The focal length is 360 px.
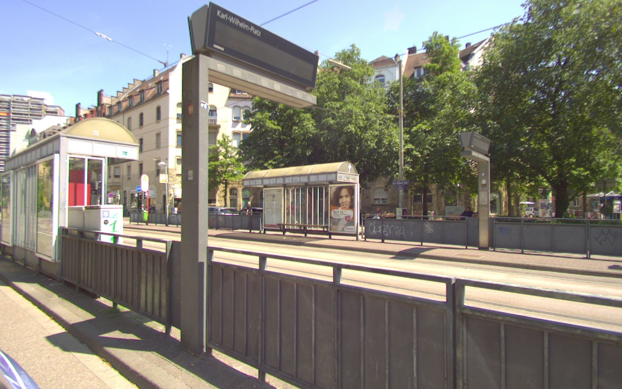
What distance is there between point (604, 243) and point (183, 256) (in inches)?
434

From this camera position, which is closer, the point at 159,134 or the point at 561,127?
the point at 561,127

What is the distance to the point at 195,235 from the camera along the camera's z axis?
1711 cm

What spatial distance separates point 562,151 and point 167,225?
2296 cm

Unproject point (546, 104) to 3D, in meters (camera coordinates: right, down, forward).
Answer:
(11.17, -4.16, 17.37)

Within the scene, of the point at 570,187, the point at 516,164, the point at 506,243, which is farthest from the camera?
the point at 570,187

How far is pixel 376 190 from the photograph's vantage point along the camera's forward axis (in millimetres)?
43975

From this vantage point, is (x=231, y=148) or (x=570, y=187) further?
(x=231, y=148)

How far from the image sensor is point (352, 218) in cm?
1352

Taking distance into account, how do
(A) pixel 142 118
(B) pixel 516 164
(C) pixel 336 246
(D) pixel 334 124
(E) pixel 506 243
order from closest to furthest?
1. (E) pixel 506 243
2. (C) pixel 336 246
3. (B) pixel 516 164
4. (D) pixel 334 124
5. (A) pixel 142 118

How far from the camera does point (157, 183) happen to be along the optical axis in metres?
44.7

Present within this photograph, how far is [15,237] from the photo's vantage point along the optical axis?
27.4ft

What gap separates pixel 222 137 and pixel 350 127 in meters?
23.1

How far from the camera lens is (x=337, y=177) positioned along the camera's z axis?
1248 centimetres

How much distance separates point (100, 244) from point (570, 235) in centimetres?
1062

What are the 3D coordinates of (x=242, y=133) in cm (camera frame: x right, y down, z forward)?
(-886, -768, 4573)

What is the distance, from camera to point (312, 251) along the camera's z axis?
1173 cm

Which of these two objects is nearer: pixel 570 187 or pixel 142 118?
pixel 570 187

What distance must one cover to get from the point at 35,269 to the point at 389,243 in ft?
33.4

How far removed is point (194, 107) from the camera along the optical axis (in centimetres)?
329

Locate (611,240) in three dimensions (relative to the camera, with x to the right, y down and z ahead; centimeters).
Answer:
(726, 109, 893)

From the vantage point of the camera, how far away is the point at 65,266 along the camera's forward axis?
590 centimetres

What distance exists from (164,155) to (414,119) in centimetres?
3115
